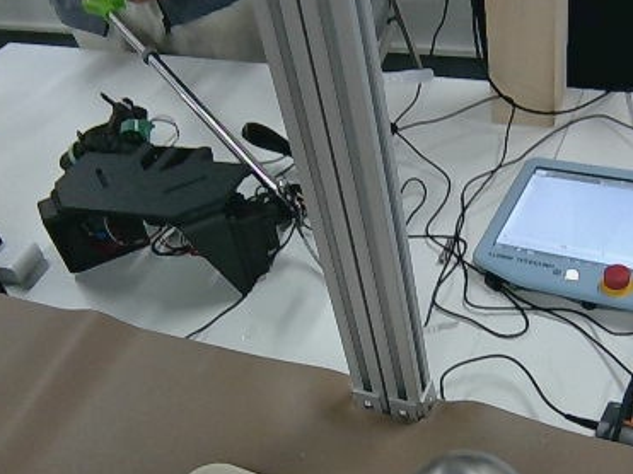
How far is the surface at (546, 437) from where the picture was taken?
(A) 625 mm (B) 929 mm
A
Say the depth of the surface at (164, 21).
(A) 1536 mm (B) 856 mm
A
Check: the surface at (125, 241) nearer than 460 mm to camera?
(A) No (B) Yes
A
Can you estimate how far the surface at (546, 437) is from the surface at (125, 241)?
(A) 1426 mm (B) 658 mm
B
